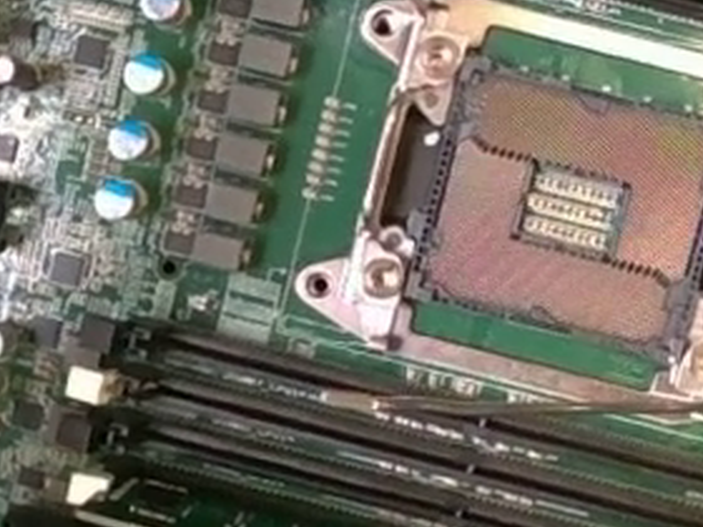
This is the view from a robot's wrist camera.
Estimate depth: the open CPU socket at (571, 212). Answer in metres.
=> Approximately 0.207 m
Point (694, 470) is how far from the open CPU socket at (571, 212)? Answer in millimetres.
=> Approximately 60 mm
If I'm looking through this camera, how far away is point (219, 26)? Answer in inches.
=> Approximately 8.3 in
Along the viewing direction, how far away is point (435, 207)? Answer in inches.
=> Approximately 8.1 in
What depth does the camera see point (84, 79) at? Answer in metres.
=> Approximately 0.213 m
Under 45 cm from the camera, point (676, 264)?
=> Yes
